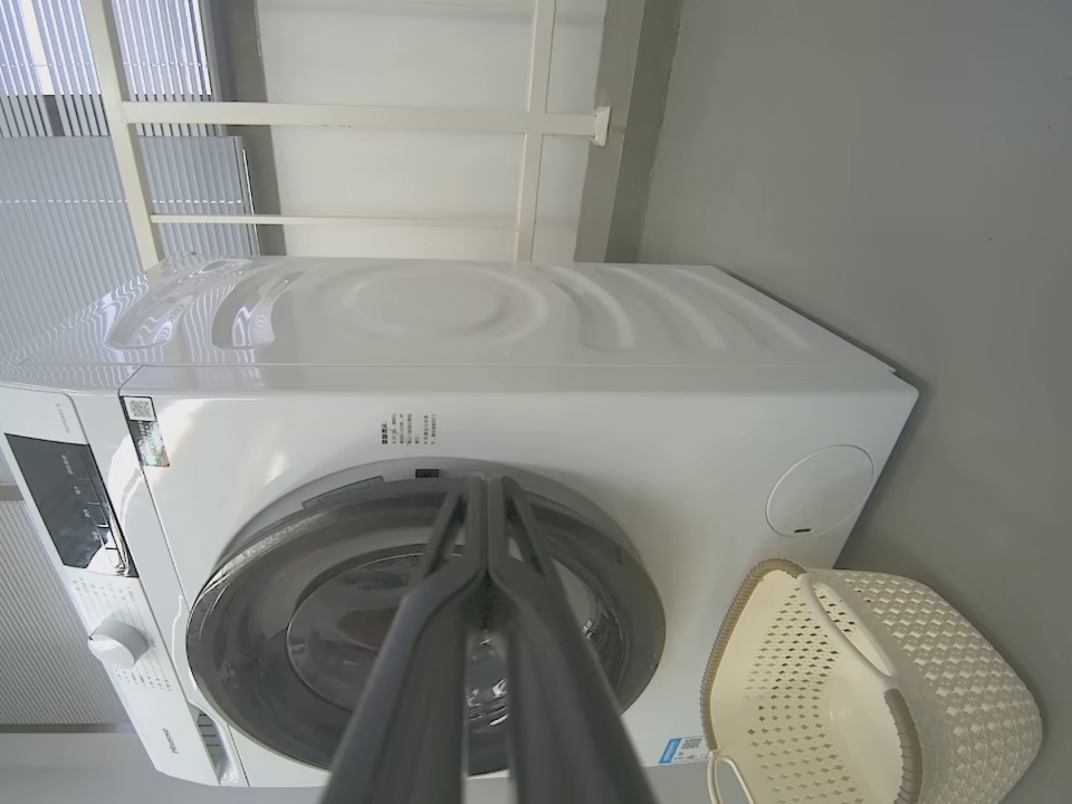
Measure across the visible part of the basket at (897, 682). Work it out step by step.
True size ≈ 27.5 cm
Opposite edges: (704, 682), (1021, 682)
Apparent size = 1021 - 704 = 317 px
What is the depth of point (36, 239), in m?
1.201
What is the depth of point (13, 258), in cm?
121.6
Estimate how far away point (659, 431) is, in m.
0.452
